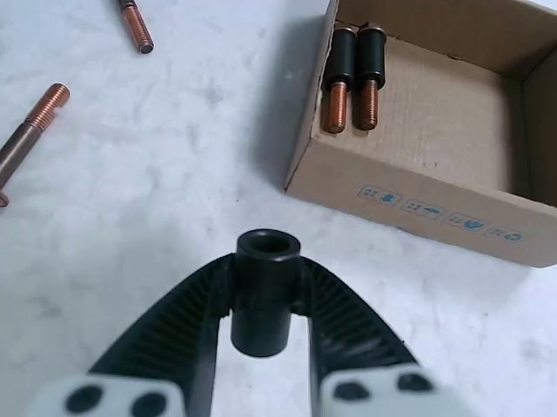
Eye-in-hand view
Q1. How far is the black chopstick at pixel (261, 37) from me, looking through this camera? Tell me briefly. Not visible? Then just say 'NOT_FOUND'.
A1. NOT_FOUND

